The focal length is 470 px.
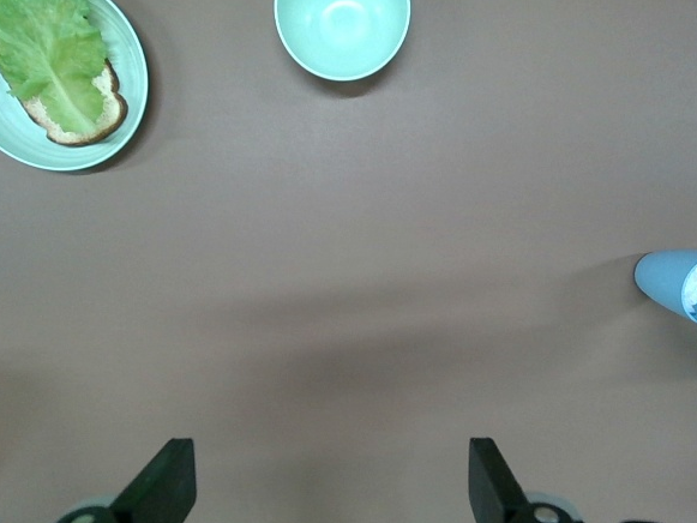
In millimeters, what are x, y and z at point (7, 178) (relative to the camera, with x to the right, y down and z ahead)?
(-390, -95, 543)

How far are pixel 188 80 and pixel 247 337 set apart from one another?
12.01 inches

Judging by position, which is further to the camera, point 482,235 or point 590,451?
point 590,451

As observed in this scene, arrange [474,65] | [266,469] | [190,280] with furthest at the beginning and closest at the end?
[266,469] > [190,280] > [474,65]

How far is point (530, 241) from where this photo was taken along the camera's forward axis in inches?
22.06

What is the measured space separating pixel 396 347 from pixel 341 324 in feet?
0.25

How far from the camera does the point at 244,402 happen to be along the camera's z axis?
0.59 m

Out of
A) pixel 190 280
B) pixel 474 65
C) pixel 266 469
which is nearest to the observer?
pixel 474 65

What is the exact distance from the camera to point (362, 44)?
1.677ft

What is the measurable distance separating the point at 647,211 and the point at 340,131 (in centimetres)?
38.6

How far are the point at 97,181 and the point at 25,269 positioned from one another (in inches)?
5.51

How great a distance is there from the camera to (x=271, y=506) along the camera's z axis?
619mm

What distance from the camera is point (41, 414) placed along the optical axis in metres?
0.59

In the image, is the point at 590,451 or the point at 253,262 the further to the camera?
the point at 590,451

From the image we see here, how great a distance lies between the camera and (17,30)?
1.607 ft

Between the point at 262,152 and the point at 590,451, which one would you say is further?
the point at 590,451

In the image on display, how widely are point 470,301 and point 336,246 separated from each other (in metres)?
0.18

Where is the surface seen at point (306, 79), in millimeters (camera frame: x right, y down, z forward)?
(-47, -204, 527)

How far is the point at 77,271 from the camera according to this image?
0.56 meters

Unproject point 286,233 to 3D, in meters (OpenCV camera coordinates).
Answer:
(-0.074, -0.033, 0.556)

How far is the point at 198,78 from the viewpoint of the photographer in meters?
0.53

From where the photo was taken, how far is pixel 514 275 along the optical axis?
1.861ft

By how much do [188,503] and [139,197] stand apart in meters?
0.47
